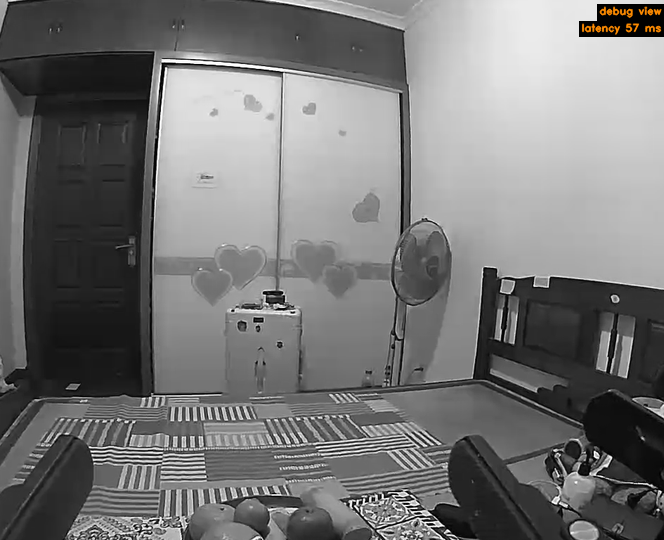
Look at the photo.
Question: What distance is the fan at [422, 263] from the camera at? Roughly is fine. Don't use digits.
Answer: Seven feet.

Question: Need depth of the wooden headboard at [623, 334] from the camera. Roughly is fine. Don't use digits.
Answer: Four feet.

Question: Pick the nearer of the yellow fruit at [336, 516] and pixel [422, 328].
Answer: The yellow fruit at [336, 516].

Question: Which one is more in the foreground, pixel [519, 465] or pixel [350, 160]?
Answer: Pixel [519, 465].

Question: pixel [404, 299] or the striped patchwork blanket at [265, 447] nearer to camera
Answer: The striped patchwork blanket at [265, 447].

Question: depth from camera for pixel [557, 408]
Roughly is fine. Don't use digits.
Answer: Five feet.

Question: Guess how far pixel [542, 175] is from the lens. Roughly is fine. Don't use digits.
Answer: Five feet.

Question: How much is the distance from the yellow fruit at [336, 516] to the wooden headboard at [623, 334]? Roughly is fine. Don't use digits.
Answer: Four feet.

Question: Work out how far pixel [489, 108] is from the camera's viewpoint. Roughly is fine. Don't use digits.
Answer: Six feet.

